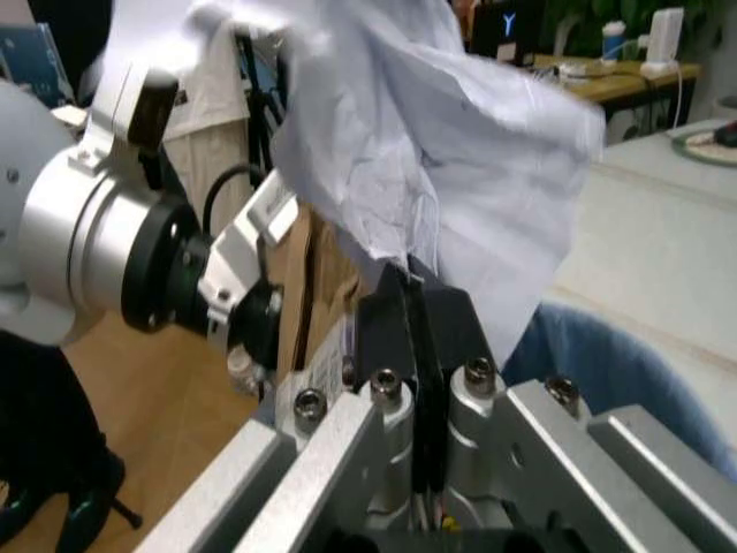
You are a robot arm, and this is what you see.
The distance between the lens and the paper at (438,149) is 5.2 inches.
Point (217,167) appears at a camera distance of 45.1 inches.
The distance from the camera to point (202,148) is 44.0 inches.
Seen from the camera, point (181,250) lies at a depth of 9.2 inches.
